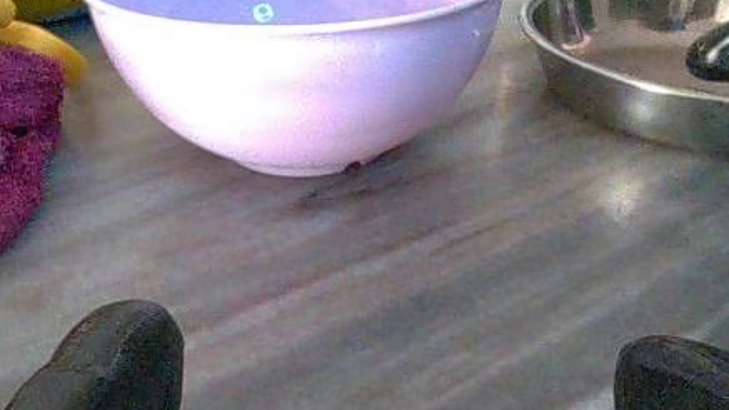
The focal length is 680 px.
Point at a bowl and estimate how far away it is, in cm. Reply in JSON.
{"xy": [289, 34], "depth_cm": 16.6}
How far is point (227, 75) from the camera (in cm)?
17.9
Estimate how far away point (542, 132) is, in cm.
25.2
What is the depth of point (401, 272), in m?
0.191
